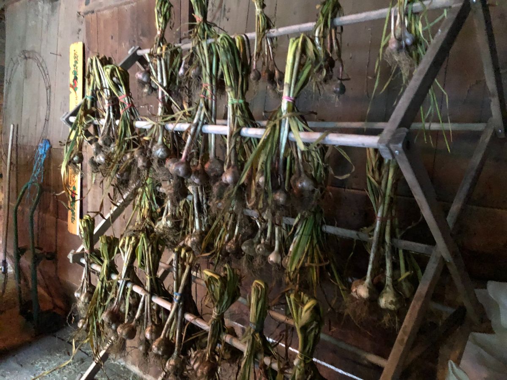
Question: Is the spot at pixel (148, 303) further away from the camera than the painted wooden sign near (73, 103)?
Answer: No.

Question: Now determine: the knotted string near (39, 163) or the spot at pixel (195, 234), which is farther from the camera? Reply in plain English.
Answer: The knotted string near (39, 163), I'd say.

Question: Any idea how far the knotted string near (39, 163) is from the painted wooden sign near (73, 103)? Reply in plain English.
Answer: 1.9 feet or so.

Question: Which is farther away in this picture, the spot at pixel (249, 17) or the metal garden tool near (34, 258)? Reply in plain English.
Answer: The metal garden tool near (34, 258) is the farther one.

